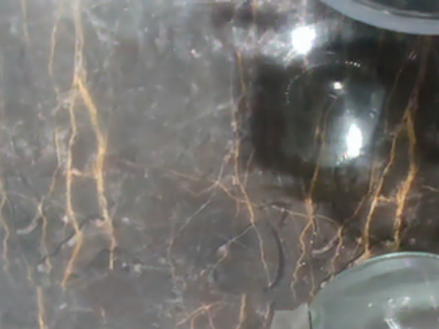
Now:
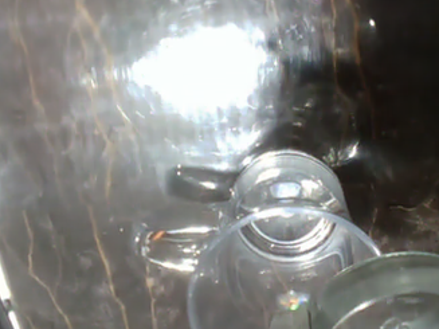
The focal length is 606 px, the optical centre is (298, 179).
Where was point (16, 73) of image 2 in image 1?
out of view
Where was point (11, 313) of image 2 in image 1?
out of view
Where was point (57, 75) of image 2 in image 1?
out of view
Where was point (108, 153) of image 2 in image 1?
out of view
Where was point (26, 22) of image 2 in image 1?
out of view
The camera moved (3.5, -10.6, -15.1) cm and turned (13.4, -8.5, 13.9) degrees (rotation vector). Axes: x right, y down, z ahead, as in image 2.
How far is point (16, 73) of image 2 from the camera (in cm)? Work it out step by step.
In image 1: out of view, so can't triangulate
Depth ≈ 35.9 cm
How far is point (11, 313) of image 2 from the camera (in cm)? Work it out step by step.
In image 1: out of view, so can't triangulate
Depth ≈ 40.4 cm
